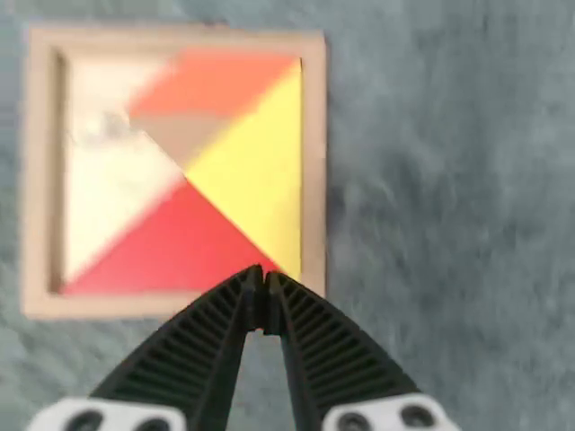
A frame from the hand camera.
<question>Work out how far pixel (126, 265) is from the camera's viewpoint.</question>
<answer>167 mm, roughly.</answer>
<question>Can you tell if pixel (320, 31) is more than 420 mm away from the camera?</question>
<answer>no</answer>
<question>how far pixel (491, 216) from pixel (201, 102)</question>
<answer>Estimated: 140 mm.</answer>
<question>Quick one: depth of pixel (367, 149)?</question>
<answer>Its depth is about 184 mm.</answer>
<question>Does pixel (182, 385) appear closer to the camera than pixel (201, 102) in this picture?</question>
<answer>yes</answer>
